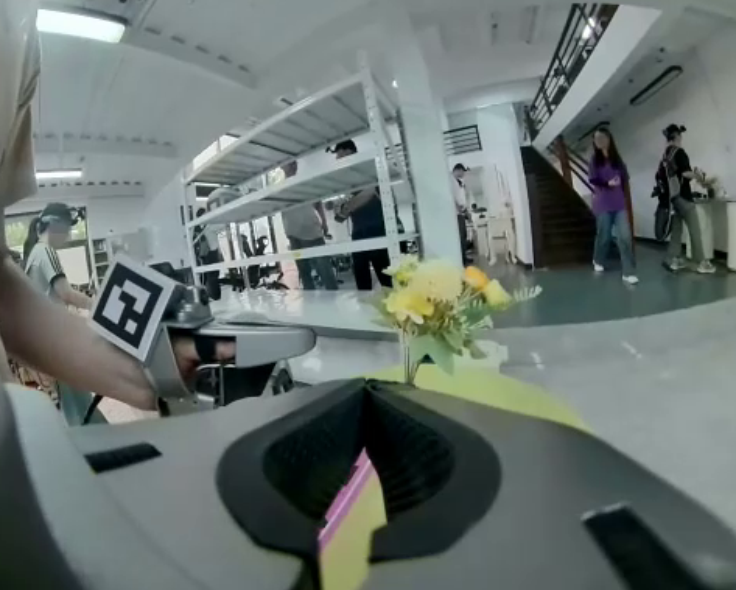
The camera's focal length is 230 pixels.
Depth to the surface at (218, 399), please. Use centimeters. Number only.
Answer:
20
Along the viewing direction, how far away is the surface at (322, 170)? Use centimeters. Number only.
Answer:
108
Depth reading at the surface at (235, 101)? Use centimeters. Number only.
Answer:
183
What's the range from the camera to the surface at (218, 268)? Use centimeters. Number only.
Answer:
172
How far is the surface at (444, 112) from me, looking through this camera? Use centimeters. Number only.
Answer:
601
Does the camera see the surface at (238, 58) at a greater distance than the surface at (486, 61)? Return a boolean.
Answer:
False
